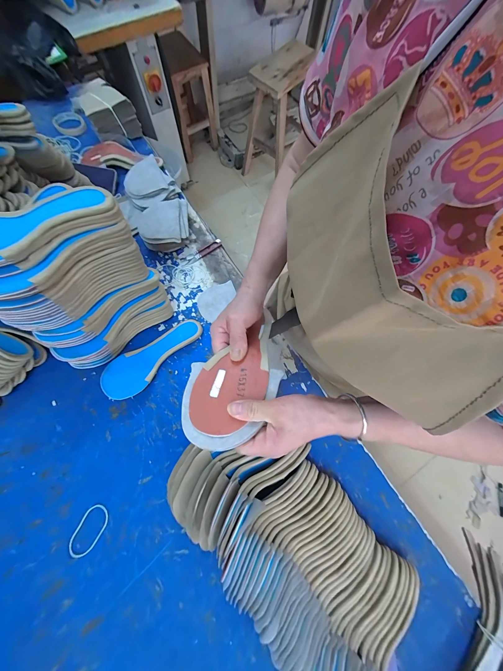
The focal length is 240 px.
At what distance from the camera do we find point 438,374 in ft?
0.54

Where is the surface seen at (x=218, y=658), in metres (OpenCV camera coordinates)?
(-0.054, 0.535, 0.393)

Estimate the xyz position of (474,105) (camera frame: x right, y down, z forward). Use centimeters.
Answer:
(11.8, -12.1, 12.5)

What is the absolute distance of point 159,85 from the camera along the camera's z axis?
39.76 inches

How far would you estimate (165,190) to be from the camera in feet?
2.08

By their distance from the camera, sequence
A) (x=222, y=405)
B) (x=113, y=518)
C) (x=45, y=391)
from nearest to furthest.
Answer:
(x=222, y=405) < (x=113, y=518) < (x=45, y=391)

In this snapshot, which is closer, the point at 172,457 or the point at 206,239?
the point at 172,457

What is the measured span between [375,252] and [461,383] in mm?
109

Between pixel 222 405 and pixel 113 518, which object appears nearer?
pixel 222 405

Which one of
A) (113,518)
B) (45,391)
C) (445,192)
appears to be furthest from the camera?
(45,391)

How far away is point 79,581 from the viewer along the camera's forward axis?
1.351ft

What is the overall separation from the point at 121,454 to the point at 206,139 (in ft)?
6.44

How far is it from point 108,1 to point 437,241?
4.641 ft

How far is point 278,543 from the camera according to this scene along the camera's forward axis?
0.38 meters

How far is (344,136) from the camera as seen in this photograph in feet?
0.60

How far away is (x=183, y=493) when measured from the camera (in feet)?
1.30

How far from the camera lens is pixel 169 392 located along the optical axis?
51.6 centimetres

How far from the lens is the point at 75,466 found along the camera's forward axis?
1.507 ft

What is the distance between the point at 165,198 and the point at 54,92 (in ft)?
1.76

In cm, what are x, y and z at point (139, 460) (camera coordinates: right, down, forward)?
(-22.4, 24.9, 47.3)

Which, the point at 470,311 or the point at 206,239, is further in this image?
the point at 206,239

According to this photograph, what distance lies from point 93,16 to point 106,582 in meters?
1.57

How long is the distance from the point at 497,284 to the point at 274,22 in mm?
2055
